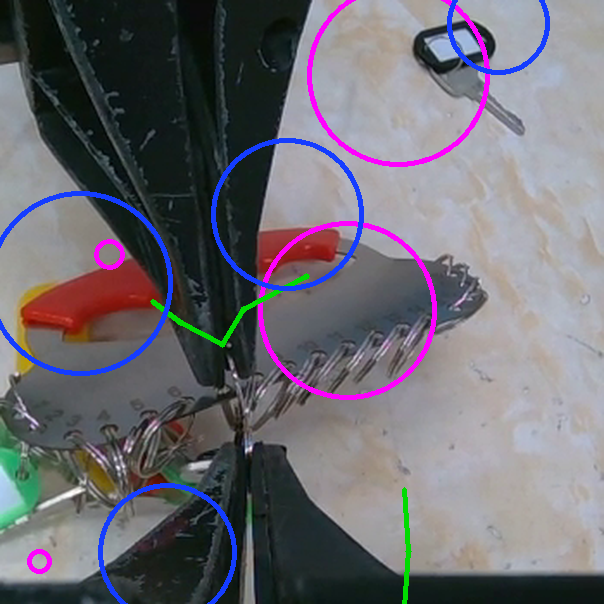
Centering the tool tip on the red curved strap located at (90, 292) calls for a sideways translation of 0.051 m left.
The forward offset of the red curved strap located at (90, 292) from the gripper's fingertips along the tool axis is 0.069 m.
